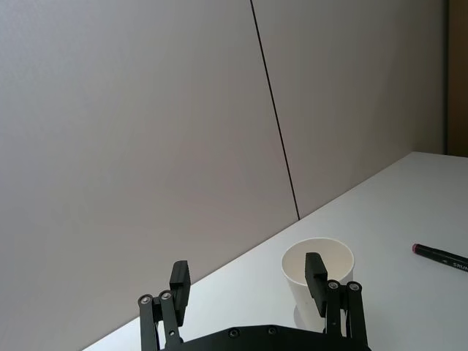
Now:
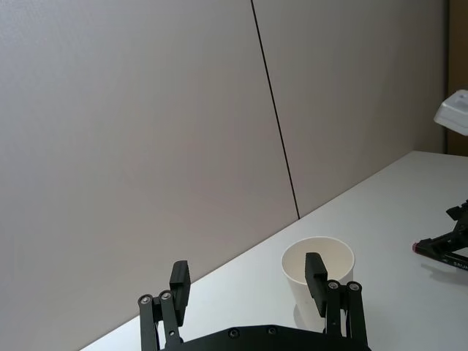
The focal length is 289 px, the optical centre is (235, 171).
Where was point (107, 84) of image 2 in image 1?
[107, 85]
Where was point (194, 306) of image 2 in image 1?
[194, 306]
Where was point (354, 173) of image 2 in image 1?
[354, 174]
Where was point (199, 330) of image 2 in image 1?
[199, 330]
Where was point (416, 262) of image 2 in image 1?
[416, 263]
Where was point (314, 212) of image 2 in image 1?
[314, 213]
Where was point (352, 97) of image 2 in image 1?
[351, 98]
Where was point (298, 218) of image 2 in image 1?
[298, 219]
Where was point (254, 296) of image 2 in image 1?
[254, 297]
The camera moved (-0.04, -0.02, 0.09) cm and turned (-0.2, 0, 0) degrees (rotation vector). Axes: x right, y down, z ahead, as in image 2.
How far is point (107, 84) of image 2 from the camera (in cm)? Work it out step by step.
In image 1: (107, 85)
Lens distortion: small
With the camera's turn undone = (107, 85) rotated by (0.2, 0, 0) degrees = (107, 84)
Shift in x = 107 - 107 = 0 px, too small to triangulate
Depth by eye ≈ 40.6 cm
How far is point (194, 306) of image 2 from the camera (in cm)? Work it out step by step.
In image 1: (194, 306)
Lens distortion: small
With the camera's turn undone = (194, 306) rotated by (0.2, 0, 0) degrees = (194, 305)
Shift in y = 305 - 306 = -1 px, too small to triangulate
Depth by eye ≈ 48.5 cm
